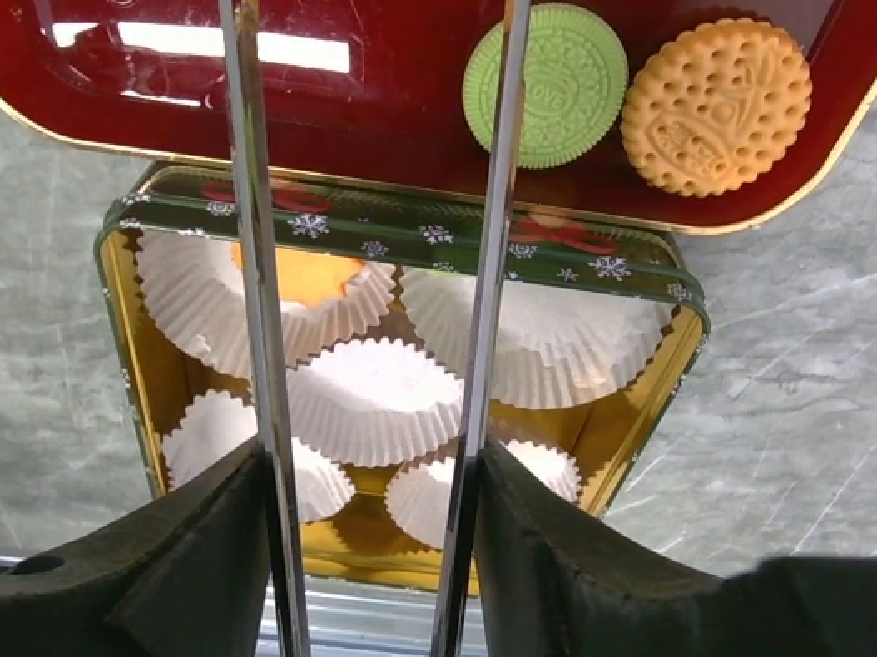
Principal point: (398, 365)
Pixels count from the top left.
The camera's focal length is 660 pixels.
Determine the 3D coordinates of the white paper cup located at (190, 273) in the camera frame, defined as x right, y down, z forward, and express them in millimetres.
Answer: (-70, -31, 223)
